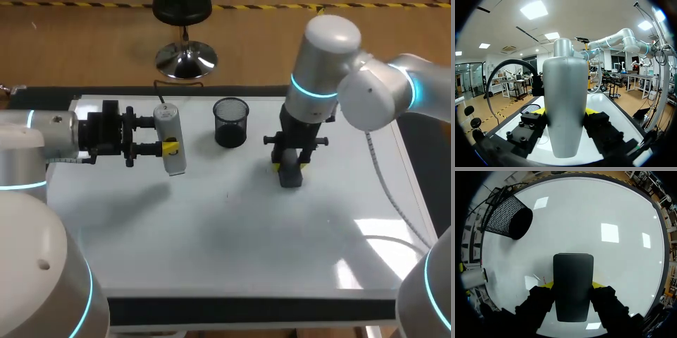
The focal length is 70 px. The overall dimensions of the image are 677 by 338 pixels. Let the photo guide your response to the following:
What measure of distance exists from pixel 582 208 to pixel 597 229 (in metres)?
0.05

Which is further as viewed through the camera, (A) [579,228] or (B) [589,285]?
(A) [579,228]

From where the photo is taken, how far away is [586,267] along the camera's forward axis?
0.09 meters

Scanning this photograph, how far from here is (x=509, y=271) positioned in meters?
0.14

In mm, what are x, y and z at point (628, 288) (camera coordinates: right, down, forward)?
(116, 69, 103)

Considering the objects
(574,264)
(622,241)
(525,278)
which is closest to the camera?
(574,264)

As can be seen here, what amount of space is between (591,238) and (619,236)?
0.05 metres

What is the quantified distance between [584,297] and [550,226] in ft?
0.42

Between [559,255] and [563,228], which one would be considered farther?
[563,228]

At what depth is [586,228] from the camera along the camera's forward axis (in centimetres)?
11.5

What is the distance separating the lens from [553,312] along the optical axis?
4.77 inches

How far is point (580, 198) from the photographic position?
116mm

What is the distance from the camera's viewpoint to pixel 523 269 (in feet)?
0.42

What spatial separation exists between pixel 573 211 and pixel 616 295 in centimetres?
17.9

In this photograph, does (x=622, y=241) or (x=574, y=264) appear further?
(x=622, y=241)

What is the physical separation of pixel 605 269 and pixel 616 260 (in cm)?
2.6

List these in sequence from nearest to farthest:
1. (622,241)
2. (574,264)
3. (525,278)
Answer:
(574,264)
(622,241)
(525,278)

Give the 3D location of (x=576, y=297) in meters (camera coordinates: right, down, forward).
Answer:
(0.007, 0.056, 0.083)

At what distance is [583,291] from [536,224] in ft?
0.47

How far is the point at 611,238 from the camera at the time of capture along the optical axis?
11.0cm

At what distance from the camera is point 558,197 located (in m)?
0.12

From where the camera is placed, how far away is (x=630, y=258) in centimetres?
10.4

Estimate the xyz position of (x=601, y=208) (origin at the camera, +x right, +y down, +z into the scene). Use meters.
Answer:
(0.058, -0.090, 0.111)
